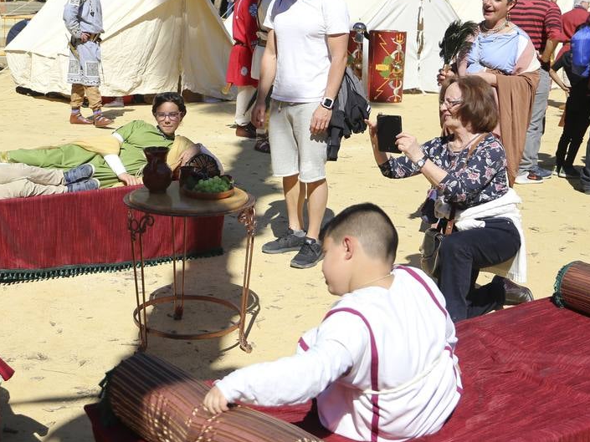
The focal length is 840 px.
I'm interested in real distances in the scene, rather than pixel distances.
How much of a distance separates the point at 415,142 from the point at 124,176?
2206 millimetres

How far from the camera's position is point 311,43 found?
5474mm

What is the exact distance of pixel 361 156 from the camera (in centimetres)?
951

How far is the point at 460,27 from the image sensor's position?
8.36 meters

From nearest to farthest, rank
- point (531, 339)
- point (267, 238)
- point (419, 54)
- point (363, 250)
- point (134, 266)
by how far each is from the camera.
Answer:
point (363, 250) < point (531, 339) < point (134, 266) < point (267, 238) < point (419, 54)

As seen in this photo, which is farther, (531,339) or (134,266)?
(134,266)

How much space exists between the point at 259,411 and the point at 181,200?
6.69ft

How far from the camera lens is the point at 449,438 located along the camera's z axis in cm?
288

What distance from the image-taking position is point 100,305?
5.18 metres

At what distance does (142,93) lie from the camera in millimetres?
12236

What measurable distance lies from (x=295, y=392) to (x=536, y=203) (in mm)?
6001

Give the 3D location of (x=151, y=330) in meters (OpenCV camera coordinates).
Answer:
(-0.81, 0.61, 4.69)

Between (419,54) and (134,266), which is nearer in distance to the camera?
(134,266)

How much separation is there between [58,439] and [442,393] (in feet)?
5.85

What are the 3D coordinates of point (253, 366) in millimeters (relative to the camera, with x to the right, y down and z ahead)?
(-120, 409, 2389)

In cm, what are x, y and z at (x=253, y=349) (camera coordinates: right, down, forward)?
(-24, 71, 470)

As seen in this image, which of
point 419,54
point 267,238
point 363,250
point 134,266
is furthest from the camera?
point 419,54

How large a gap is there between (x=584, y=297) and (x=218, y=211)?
1791 mm

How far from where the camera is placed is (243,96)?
10.6m

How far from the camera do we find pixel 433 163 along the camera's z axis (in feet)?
14.9

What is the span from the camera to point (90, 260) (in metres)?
5.66

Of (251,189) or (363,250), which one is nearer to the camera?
(363,250)

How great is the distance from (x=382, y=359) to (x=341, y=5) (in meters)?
3.41
